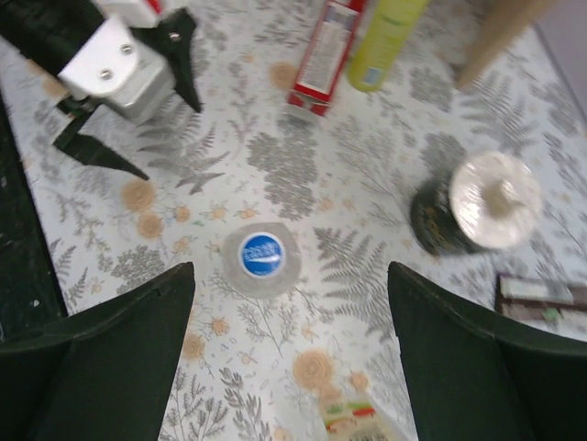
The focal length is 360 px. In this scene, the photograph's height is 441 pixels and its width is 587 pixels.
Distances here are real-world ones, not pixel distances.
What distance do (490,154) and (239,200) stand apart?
0.909ft

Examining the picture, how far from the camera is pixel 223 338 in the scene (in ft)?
1.35

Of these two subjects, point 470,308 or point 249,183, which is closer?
point 470,308

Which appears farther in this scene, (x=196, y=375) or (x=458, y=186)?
(x=196, y=375)

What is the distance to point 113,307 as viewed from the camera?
0.10 m

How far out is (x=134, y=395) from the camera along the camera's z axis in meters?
0.09

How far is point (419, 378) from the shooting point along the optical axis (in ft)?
0.36

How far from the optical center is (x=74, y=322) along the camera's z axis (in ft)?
0.28

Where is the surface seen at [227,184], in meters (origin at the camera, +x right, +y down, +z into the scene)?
(-0.080, -0.049, 0.439)

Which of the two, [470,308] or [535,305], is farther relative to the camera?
[535,305]

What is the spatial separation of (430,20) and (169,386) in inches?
22.09

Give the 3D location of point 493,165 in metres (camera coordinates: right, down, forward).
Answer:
(0.199, -0.058, 0.356)

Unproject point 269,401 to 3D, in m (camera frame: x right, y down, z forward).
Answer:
(-0.028, 0.198, 0.404)

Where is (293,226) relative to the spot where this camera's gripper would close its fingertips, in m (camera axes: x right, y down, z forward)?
(0.000, -0.017, 0.288)

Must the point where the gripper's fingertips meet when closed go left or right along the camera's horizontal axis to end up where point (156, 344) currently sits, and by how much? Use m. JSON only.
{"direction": "left", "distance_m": 0.040}

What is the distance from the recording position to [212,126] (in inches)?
17.71

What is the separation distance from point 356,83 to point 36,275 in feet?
1.47

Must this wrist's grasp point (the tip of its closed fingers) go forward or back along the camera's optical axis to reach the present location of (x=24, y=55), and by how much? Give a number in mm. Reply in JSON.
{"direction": "forward", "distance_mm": 111}

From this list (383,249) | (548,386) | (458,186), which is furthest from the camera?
(383,249)

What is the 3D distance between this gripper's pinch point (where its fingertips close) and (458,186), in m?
0.27

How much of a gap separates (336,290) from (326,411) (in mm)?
130

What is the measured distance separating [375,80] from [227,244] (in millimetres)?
271

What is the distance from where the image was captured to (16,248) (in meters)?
0.41

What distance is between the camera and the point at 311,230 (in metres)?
0.44

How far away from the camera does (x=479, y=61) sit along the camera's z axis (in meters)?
0.43

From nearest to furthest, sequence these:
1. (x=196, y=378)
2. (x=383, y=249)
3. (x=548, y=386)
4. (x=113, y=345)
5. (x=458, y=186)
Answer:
(x=548, y=386), (x=113, y=345), (x=458, y=186), (x=196, y=378), (x=383, y=249)

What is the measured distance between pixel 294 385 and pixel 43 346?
38.4 cm
